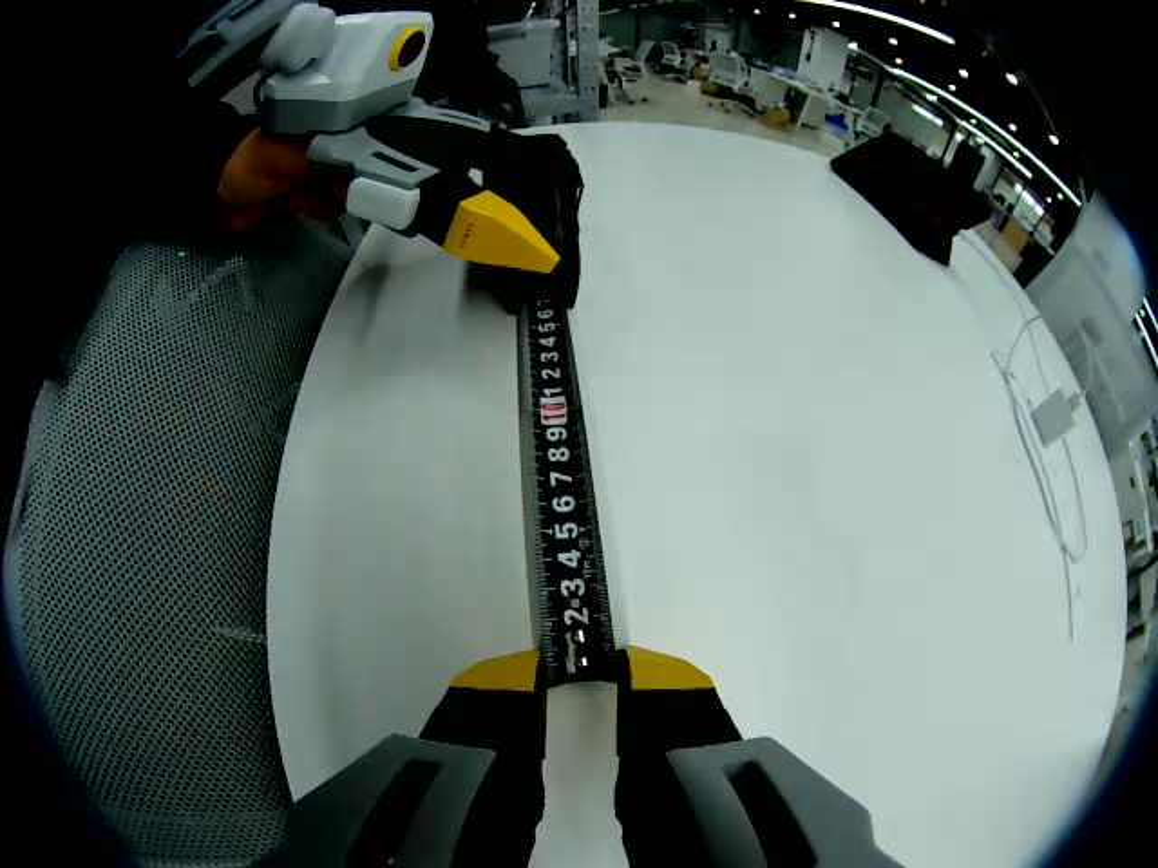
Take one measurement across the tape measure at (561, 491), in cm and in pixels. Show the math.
Real size: about 2.3 cm
Edges: (525, 495), (592, 488)
Size in pixels = sqrt((592 - 525)^2 + (495 - 488)^2) = 67 px
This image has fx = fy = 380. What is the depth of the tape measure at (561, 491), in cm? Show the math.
Depth = focal length * real size / size in pixels = 380 * 2.3 / 67 = 13.0 cm
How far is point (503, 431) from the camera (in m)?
0.163
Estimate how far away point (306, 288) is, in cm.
21.5
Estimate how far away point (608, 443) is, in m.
0.159
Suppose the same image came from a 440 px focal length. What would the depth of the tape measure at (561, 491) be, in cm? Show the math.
Depth = focal length * real size / size in pixels = 440 * 2.3 / 67 = 15.1 cm
